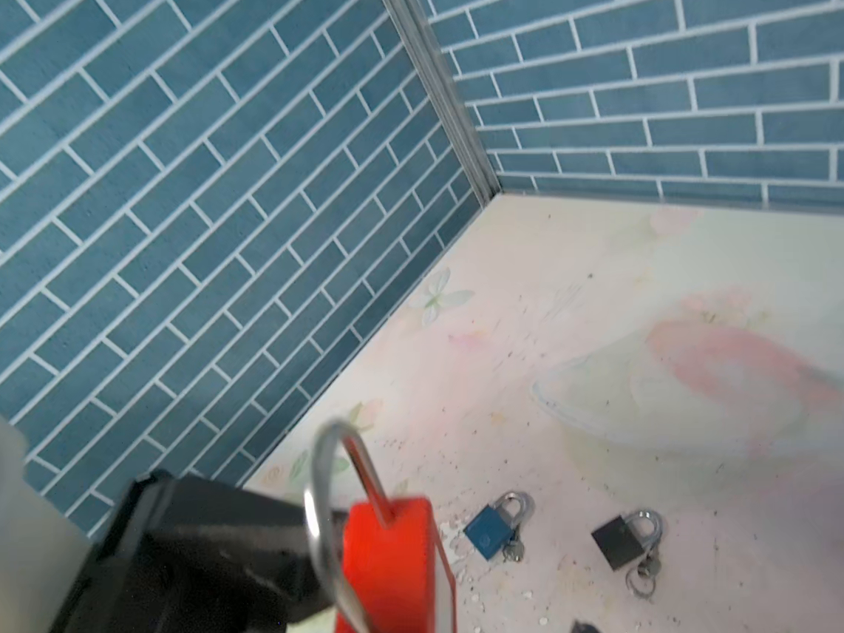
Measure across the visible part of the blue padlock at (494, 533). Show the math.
True size ~ 6.1 cm
Endpoints: (489, 559), (504, 494)
Size in pixels = sqrt((504 - 489)**2 + (559 - 494)**2) = 67 px
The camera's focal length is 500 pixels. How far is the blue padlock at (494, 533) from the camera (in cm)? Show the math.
Depth = focal length * true size / size in pixels = 500 * 6.1 / 67 = 45.5 cm
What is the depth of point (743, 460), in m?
0.398
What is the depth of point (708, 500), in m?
0.393
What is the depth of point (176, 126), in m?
0.604
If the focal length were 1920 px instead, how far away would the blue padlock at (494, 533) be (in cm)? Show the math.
Depth = focal length * true size / size in pixels = 1920 * 6.1 / 67 = 174.8 cm
